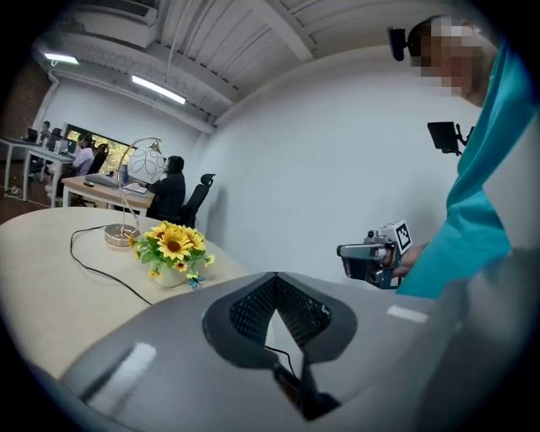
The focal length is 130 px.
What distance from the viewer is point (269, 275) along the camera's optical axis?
0.317 feet

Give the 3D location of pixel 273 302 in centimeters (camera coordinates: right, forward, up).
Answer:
(0.2, 9.7, -8.0)

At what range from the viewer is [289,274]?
98 millimetres

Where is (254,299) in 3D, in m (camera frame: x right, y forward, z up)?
(-0.011, 0.072, -0.057)

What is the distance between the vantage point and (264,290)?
8.5cm

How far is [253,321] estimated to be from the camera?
0.229 feet

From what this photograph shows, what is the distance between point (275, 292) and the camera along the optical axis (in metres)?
0.097

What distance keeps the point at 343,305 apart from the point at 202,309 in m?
0.074

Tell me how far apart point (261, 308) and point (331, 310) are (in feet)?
0.170

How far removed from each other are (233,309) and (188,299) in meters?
0.028

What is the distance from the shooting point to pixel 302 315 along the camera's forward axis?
7.0cm

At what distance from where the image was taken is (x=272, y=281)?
0.310 ft

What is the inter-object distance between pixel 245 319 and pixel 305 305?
3.8cm

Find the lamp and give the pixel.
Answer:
(145,162)

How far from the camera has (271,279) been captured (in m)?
0.094
